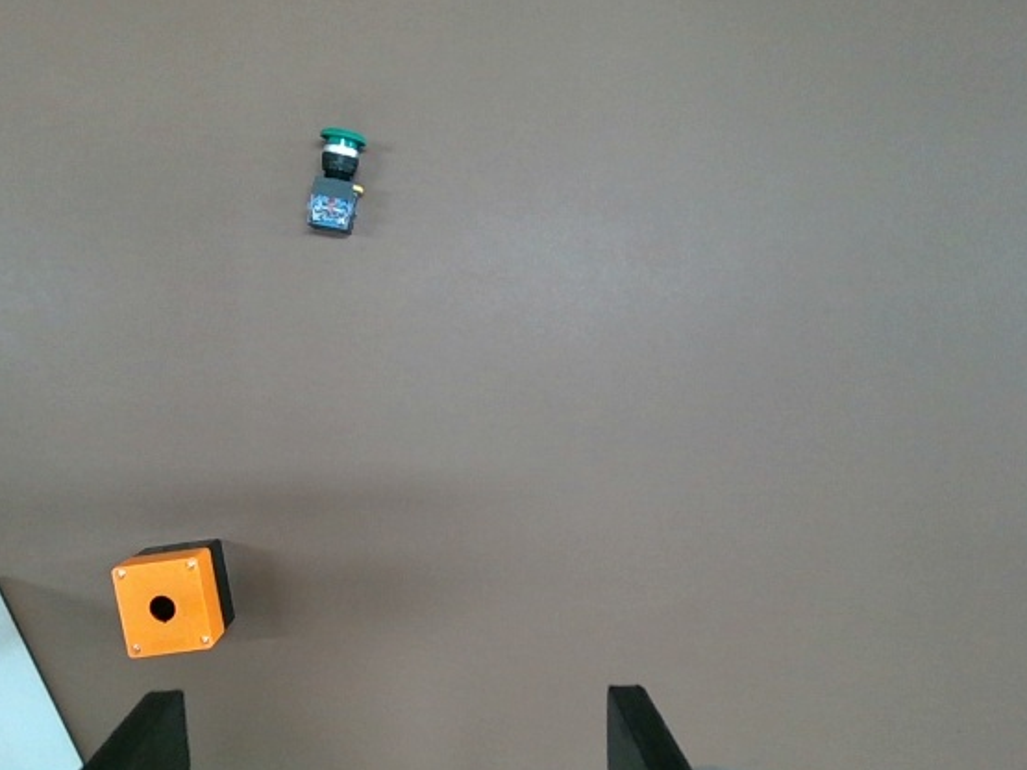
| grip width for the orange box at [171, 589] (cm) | 8.8 |
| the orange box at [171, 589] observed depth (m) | 0.582 |
